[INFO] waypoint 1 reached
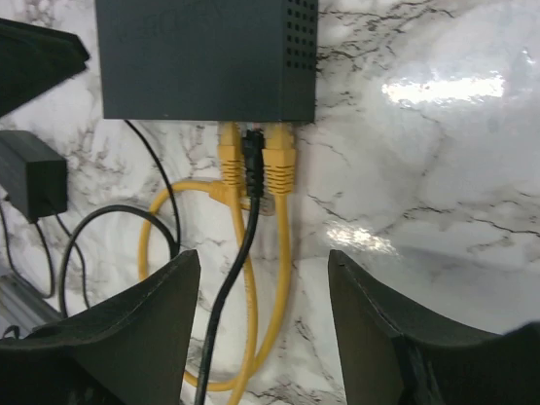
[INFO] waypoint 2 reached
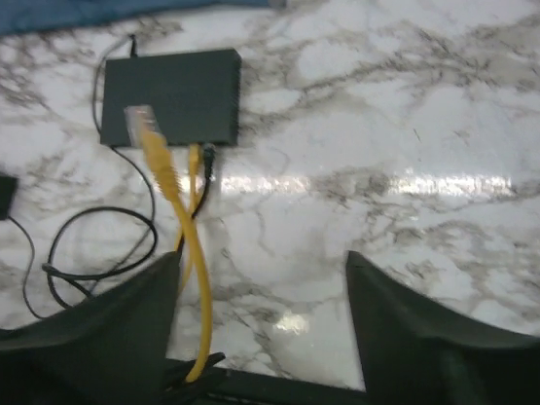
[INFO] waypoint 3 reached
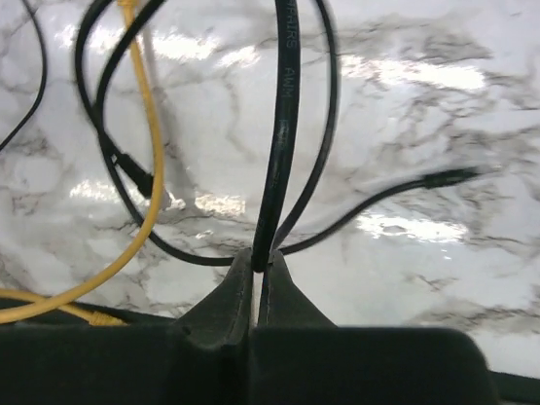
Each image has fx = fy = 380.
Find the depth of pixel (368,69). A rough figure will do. 9in
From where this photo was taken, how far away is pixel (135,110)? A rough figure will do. 10in
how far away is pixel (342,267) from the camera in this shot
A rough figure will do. 10in
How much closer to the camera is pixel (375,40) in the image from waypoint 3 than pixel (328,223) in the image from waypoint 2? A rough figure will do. 6in
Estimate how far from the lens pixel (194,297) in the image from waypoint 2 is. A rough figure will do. 17in
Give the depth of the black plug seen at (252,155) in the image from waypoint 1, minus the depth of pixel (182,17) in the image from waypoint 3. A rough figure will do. -2in
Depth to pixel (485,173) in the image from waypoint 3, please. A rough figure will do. 9in
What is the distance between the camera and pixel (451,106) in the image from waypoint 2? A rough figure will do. 14in
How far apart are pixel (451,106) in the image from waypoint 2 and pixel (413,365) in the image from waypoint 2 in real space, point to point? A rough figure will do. 14in
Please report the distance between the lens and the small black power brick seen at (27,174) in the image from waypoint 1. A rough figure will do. 14in
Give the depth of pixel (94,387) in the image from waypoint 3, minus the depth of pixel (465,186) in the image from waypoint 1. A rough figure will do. -4in
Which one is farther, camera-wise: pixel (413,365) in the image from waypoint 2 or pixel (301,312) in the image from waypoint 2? pixel (301,312) in the image from waypoint 2
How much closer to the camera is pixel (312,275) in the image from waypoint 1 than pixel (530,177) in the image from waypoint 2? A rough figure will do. 6in
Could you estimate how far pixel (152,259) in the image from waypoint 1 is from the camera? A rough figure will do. 12in
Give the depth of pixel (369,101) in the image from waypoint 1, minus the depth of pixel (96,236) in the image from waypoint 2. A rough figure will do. -12in
